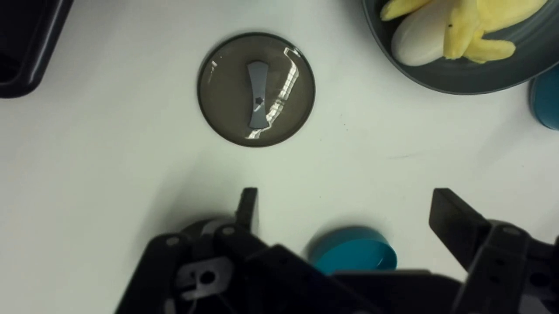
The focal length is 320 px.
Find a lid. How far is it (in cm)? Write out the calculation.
Position in the image: (232, 98)
Opposite edges: (196, 89), (315, 89)
Span in the image = 315 - 196 = 119 px
Physical span ≈ 11.4 cm
Distance = focal length · physical span / span in the image = 320 · 11.4 / 119 = 30.7 cm
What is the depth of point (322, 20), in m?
0.28
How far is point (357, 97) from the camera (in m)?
0.33
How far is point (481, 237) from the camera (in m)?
0.12
